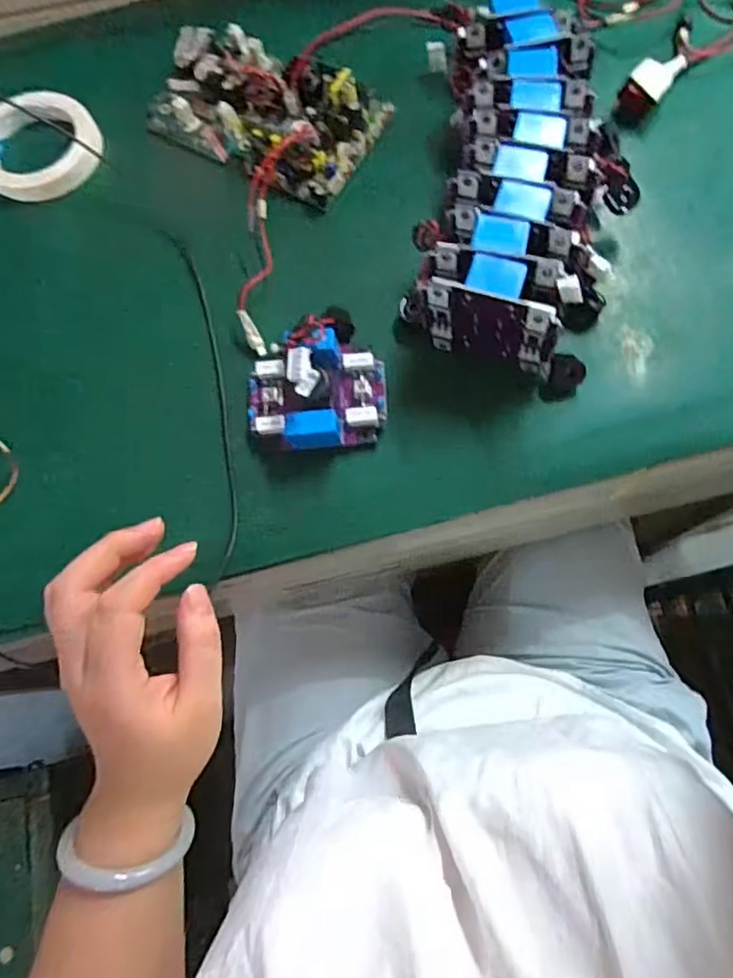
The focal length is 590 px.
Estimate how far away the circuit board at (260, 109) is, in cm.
50.8
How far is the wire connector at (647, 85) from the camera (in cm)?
52.2
